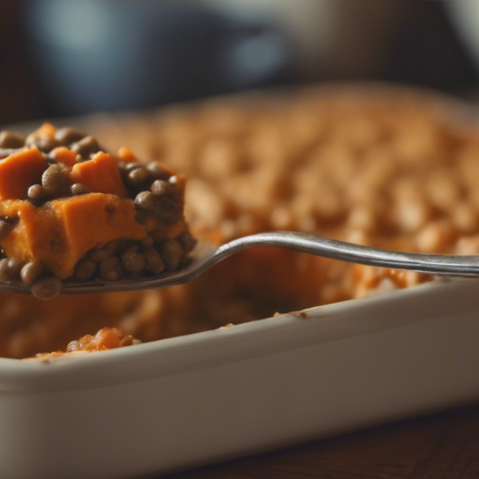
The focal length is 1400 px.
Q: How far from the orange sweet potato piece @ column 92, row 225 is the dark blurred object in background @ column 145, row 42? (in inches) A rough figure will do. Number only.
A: 14
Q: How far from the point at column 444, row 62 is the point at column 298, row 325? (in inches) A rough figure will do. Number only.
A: 21
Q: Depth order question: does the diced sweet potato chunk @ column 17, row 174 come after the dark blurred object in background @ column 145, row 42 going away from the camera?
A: nope
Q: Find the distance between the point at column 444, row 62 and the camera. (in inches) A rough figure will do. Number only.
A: 31
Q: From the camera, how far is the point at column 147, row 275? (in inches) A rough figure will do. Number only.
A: 12
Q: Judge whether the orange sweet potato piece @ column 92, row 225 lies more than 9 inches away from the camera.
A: yep
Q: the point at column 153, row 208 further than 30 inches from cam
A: nope
